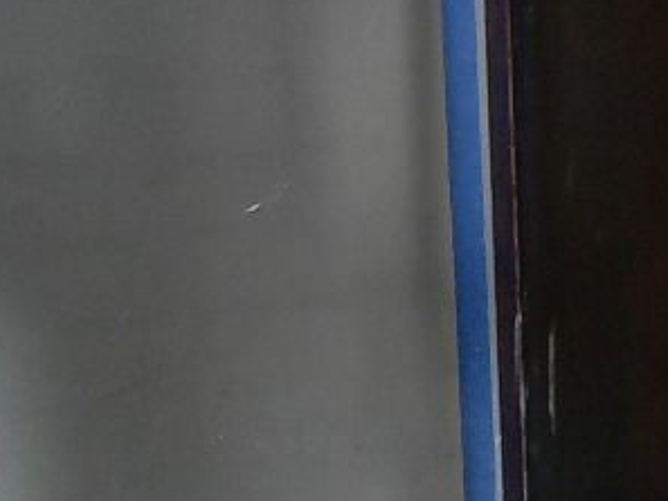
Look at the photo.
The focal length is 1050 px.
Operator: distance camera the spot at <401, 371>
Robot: Depth: 29 centimeters.
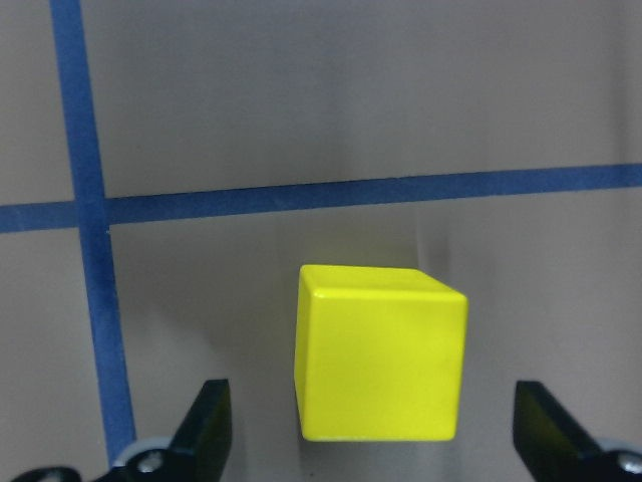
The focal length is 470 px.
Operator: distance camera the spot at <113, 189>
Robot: Depth: 18 centimeters.
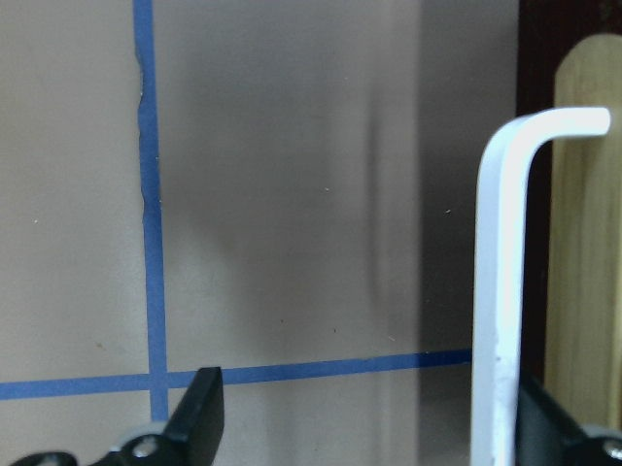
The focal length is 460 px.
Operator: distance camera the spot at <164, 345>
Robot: Depth: 27 centimeters.
